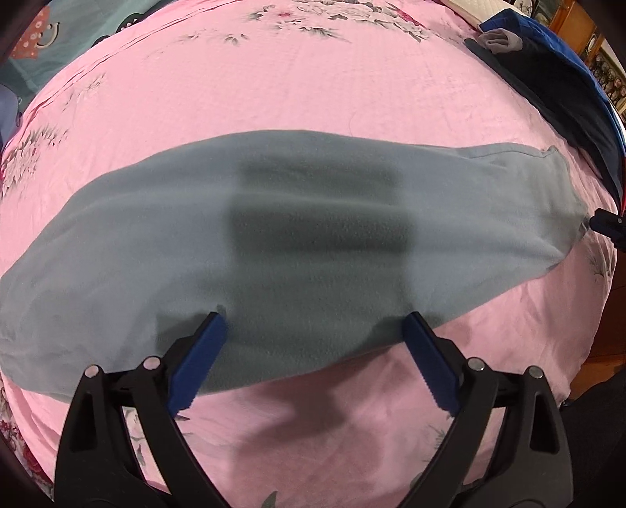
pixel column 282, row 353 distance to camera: 10.9 cm
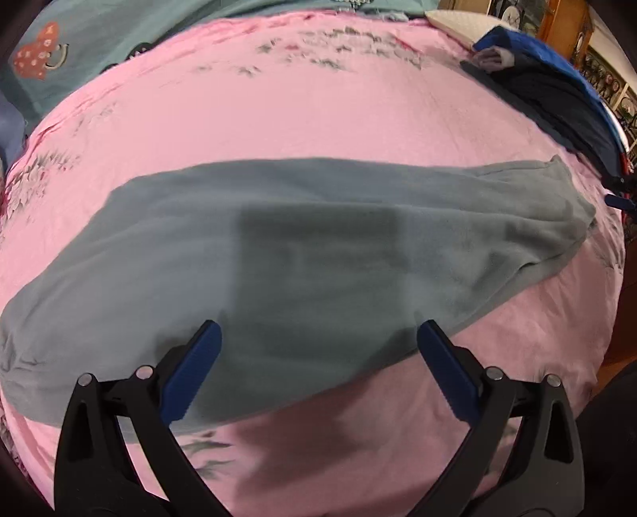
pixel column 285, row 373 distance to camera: 11.1 cm
